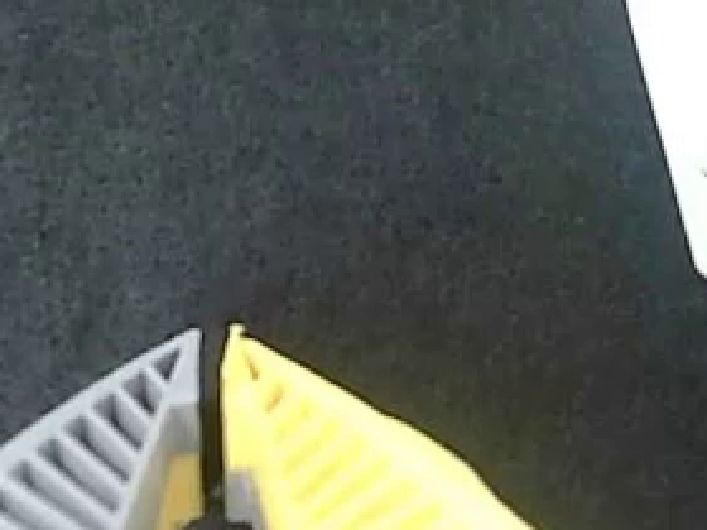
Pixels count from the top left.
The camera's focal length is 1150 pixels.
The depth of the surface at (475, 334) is 136 mm.
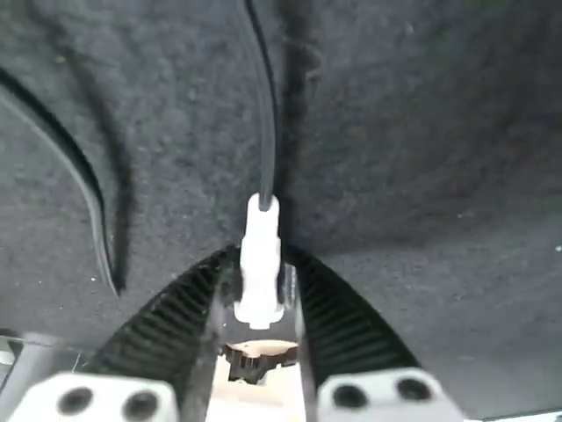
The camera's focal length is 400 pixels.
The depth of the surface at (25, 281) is 174 mm.
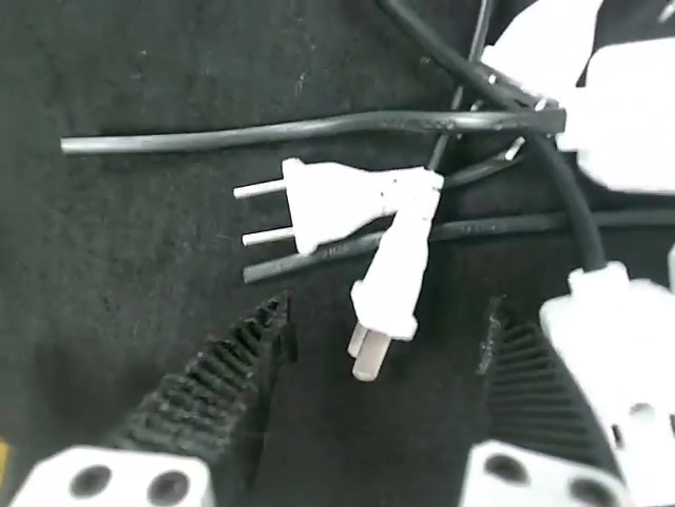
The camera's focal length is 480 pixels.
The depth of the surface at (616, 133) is 98 mm.
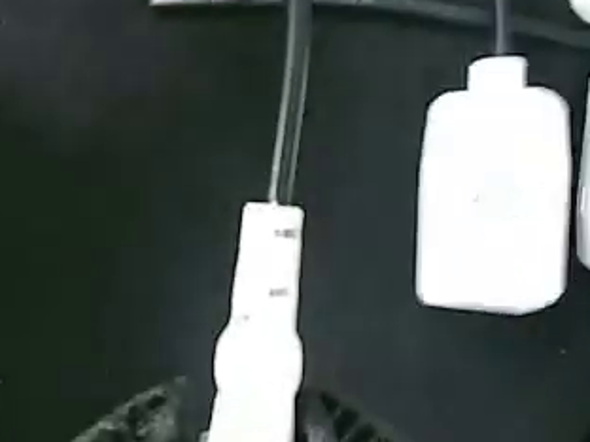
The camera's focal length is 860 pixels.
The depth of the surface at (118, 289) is 227 mm.
